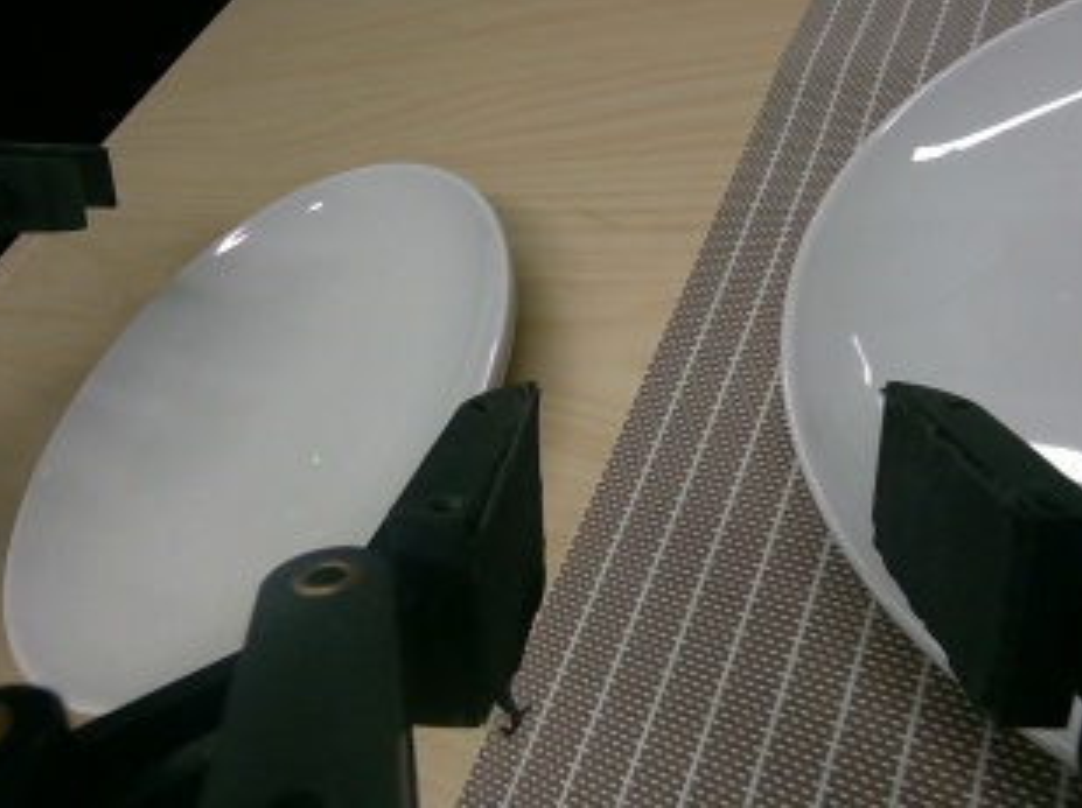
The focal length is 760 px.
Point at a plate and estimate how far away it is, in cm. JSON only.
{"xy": [271, 397], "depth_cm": 27.9}
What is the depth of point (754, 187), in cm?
23.9
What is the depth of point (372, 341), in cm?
27.1
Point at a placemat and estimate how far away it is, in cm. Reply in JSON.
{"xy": [730, 687], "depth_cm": 16.1}
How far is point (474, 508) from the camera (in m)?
0.071
